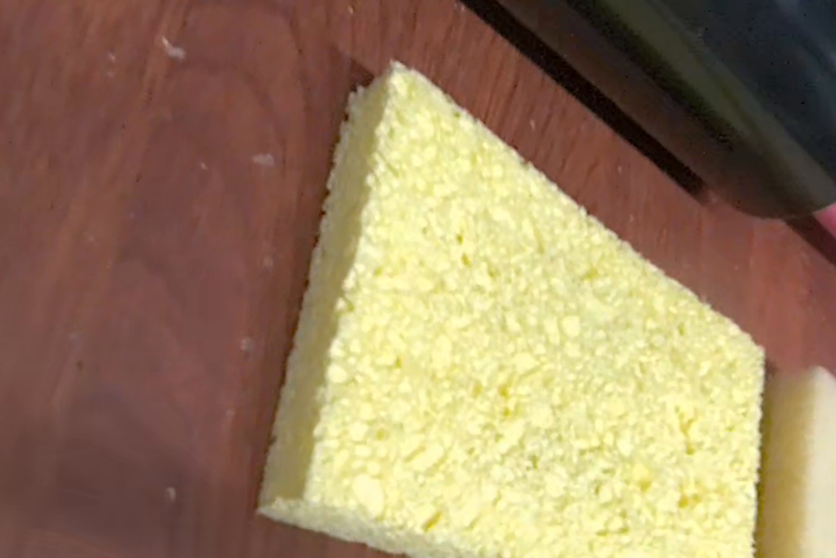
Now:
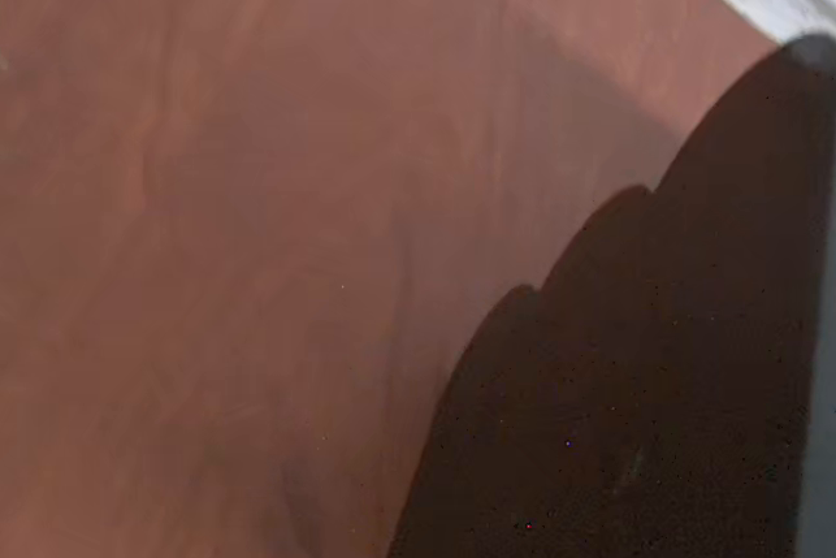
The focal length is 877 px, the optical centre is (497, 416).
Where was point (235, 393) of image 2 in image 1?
out of view
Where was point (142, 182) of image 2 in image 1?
out of view
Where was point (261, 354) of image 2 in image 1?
out of view
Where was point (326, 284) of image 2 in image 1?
out of view
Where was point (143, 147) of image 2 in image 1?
out of view
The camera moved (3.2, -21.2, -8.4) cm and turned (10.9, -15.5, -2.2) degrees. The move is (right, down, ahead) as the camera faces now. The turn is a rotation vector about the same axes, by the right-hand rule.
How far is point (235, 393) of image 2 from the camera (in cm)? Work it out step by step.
In image 1: out of view, so can't triangulate
Depth by eye ≈ 28.4 cm
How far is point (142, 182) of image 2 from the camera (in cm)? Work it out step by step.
In image 1: out of view, so can't triangulate
Depth by eye ≈ 29.0 cm
